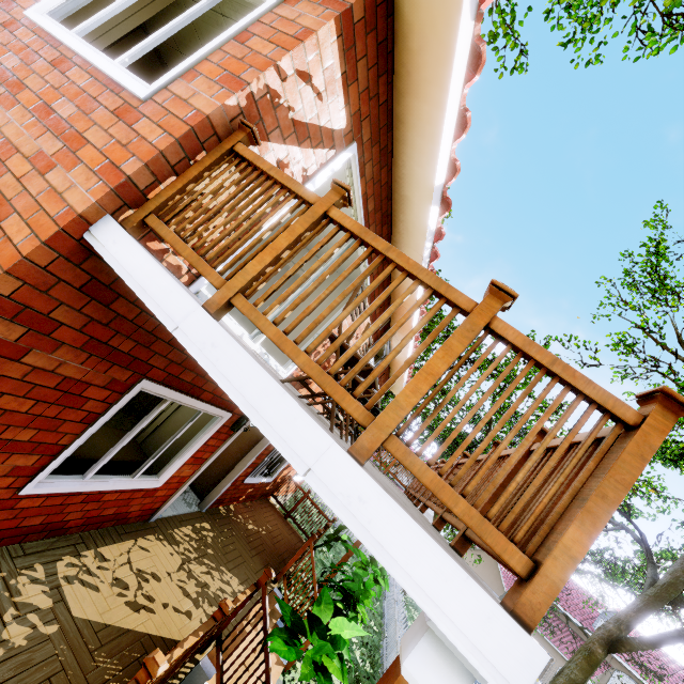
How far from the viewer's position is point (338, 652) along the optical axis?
376 centimetres

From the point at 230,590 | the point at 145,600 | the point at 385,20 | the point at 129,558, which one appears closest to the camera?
the point at 385,20

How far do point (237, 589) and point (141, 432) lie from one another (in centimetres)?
307

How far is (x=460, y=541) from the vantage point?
7.67 ft

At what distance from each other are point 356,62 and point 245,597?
549cm

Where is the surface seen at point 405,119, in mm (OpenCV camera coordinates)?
(642, -2250, 3453)

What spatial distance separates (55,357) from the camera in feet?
8.14

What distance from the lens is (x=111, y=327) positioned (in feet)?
8.76

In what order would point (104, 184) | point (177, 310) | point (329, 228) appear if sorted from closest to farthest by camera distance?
point (177, 310), point (104, 184), point (329, 228)

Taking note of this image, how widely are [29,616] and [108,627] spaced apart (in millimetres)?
779

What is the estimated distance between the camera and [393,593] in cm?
1404

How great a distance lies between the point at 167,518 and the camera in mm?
5730

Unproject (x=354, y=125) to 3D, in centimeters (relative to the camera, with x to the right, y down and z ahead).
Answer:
(12, -204, 323)

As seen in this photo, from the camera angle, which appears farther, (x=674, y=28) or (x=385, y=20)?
(x=674, y=28)

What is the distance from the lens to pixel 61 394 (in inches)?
107

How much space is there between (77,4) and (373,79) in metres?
2.78

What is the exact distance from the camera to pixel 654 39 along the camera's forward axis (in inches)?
302

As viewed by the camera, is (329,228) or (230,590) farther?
(329,228)

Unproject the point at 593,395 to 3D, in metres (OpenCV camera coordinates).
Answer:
(1.07, 0.23, 1.46)

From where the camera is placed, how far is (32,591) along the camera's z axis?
3.21 meters

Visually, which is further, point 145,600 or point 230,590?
point 230,590

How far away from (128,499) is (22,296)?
137 inches

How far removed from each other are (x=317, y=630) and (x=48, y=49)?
608 cm
